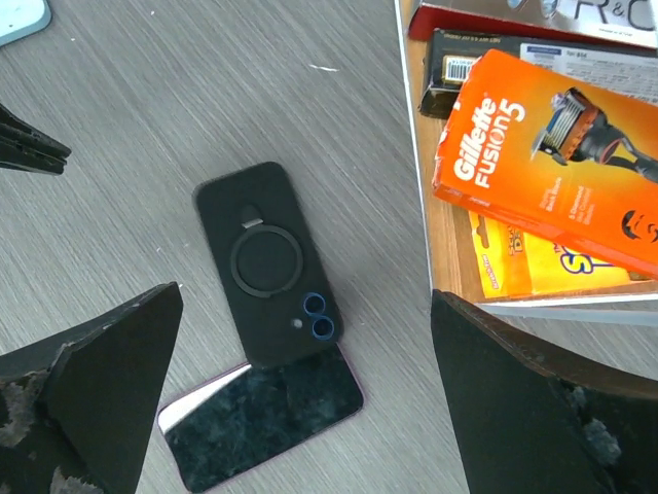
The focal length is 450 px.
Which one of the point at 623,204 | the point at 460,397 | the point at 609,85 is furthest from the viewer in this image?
the point at 609,85

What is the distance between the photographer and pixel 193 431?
322 mm

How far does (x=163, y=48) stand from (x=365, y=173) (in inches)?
8.09

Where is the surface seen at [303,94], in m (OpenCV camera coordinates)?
(-0.021, -0.128, 0.372)

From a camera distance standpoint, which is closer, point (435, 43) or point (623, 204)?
point (623, 204)

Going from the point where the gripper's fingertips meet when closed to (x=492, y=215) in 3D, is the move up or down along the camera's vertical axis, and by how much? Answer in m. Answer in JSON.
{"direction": "up", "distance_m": 0.038}

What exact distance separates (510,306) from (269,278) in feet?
0.546

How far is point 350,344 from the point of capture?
341 millimetres

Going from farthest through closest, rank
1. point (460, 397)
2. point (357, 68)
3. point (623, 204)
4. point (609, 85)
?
point (357, 68) → point (609, 85) → point (623, 204) → point (460, 397)

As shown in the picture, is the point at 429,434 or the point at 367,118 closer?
the point at 429,434

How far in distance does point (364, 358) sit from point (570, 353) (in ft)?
0.833

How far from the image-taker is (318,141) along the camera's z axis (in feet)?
1.200

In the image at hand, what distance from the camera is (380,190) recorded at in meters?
0.360

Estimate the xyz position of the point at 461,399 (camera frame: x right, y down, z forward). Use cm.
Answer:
(3.6, 4.2, 12.2)

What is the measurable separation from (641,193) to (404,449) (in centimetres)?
23.4

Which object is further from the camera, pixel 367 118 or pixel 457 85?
pixel 367 118

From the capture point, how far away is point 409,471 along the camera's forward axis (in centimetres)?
32.8

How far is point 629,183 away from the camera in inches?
11.08

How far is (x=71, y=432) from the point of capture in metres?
0.083

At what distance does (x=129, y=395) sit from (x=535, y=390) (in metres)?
0.093

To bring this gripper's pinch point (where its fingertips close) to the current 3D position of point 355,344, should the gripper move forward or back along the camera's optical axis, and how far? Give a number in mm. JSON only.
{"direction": "forward", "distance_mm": 192}

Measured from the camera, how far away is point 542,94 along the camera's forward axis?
0.960 ft

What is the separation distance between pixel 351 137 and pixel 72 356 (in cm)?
31.1

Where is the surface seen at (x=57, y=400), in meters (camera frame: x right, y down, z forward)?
(-0.049, 0.028, 0.078)

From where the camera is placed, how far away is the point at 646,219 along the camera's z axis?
0.277m

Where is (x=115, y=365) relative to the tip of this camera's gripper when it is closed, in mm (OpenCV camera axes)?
(-41, 10, -48)

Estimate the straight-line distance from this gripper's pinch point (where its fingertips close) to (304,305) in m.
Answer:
0.179
